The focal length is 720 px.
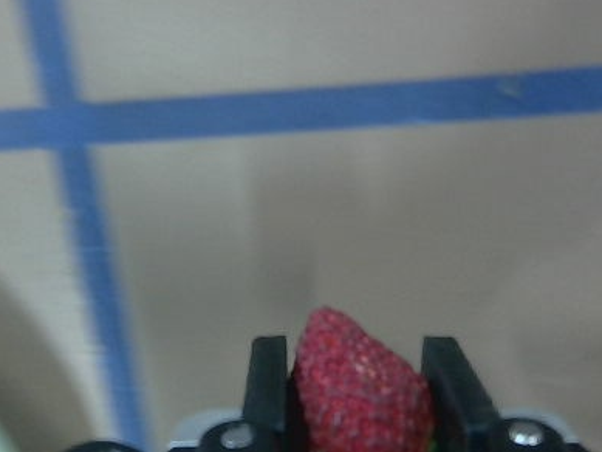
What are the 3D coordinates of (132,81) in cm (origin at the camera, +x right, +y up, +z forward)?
(-3.8, 3.2, 16.2)

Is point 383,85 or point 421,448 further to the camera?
point 383,85

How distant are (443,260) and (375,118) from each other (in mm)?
38

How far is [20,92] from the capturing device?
6.46 inches

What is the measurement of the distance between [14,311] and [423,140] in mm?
110

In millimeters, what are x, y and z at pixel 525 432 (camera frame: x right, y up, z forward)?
(35, -33, 115)

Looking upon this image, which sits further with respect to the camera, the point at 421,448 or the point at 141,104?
the point at 141,104

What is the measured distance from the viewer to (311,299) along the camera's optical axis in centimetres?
17.8

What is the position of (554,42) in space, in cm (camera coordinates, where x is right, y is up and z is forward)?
(5.4, 3.9, 15.3)

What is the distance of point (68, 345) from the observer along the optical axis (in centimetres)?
18.7

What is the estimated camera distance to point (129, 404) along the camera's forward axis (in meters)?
0.193

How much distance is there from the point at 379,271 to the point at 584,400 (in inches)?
2.48

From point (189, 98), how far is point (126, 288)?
5.1 centimetres

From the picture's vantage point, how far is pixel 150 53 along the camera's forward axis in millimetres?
159

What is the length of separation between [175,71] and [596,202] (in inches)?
3.92

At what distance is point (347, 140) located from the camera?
16.3 cm

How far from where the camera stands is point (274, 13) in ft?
0.506

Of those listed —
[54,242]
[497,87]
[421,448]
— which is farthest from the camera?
[54,242]

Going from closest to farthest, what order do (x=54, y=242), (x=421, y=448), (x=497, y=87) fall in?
(x=421, y=448), (x=497, y=87), (x=54, y=242)

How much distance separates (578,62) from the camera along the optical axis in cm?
15.4

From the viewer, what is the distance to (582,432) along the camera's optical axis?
0.614 feet

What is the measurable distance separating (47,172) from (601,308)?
136mm

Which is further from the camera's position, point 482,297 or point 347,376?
point 482,297
